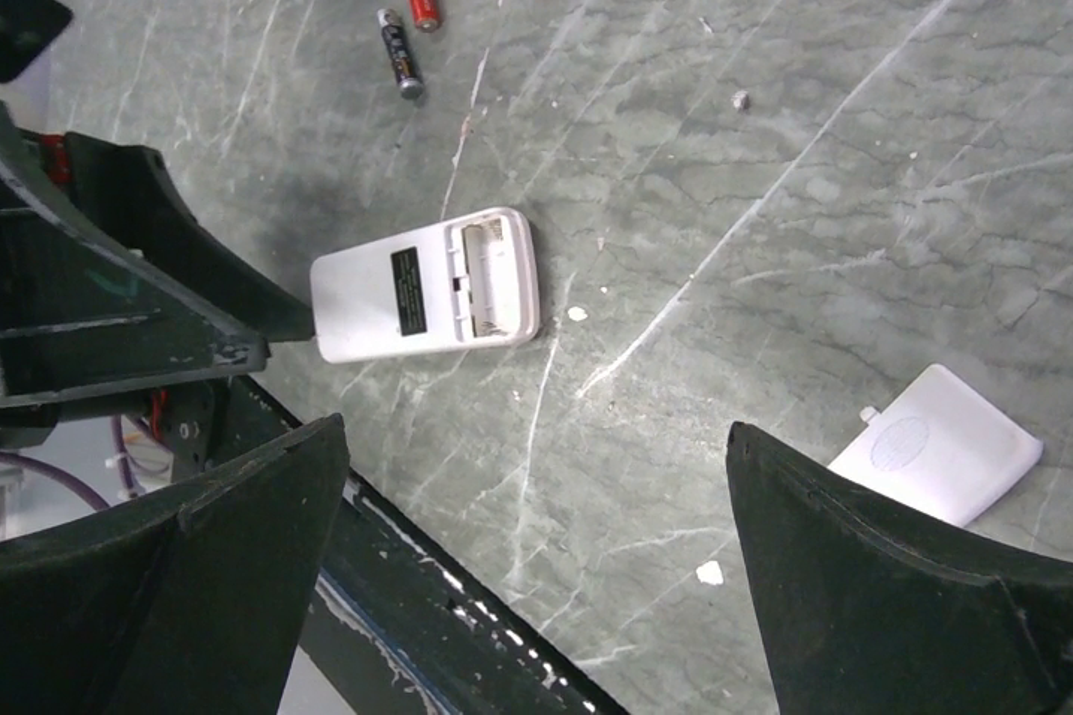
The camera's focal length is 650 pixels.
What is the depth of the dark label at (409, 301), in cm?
27.9
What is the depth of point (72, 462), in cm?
57.1
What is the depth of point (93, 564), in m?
0.069
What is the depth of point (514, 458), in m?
0.278
